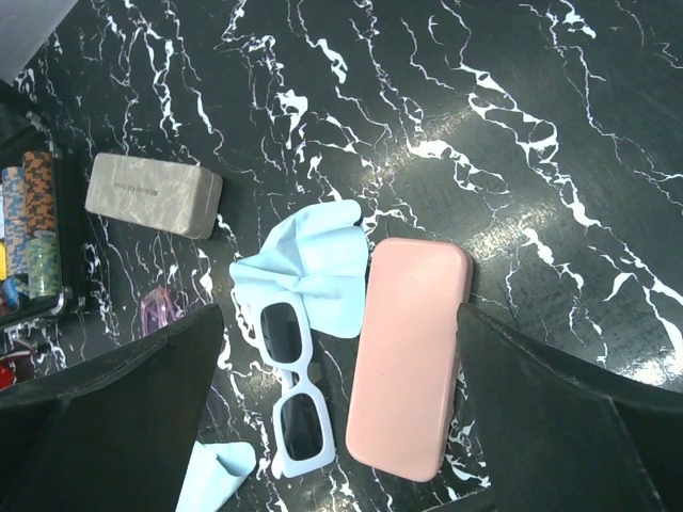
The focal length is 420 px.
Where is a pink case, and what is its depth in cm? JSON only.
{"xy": [403, 379], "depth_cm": 28.8}
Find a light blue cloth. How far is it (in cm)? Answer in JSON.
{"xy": [312, 256], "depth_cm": 35.5}
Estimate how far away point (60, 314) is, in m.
0.462
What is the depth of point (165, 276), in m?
0.437
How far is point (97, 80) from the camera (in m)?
0.516
